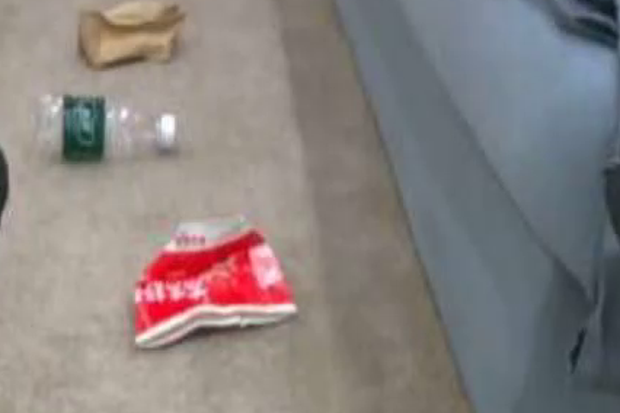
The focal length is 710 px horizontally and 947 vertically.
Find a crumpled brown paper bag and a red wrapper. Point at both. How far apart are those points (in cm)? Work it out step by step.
Crumpled brown paper bag: pixel (128, 34), depth ≈ 117.0 cm
Red wrapper: pixel (211, 284), depth ≈ 72.9 cm
Gap across the image ≈ 30.4 cm
Depth gap = 117.0 − 72.9 = 44.1 cm
Distance = √(gap across the image² + depth gap²) = √(30.4² + 44.1²) = 53.6 cm
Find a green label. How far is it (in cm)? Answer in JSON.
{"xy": [83, 130], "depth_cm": 90.5}
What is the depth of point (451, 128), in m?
0.719
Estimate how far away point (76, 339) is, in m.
0.693
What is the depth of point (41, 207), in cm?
85.1
